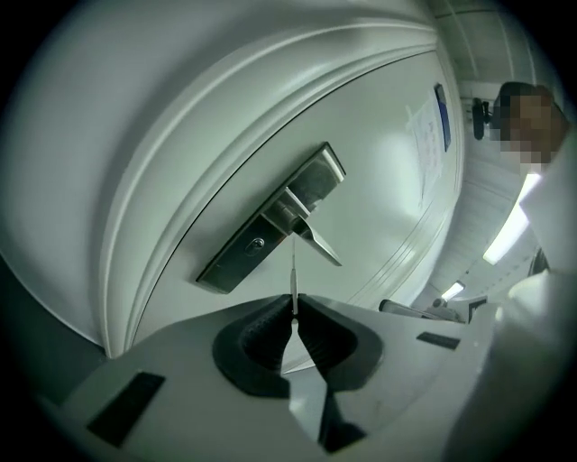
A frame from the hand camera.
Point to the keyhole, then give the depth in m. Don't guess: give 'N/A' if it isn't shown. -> 259,243, 0.22 m
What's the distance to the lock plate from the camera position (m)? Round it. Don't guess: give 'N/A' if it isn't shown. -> 0.20 m
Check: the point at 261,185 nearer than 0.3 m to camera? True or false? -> true
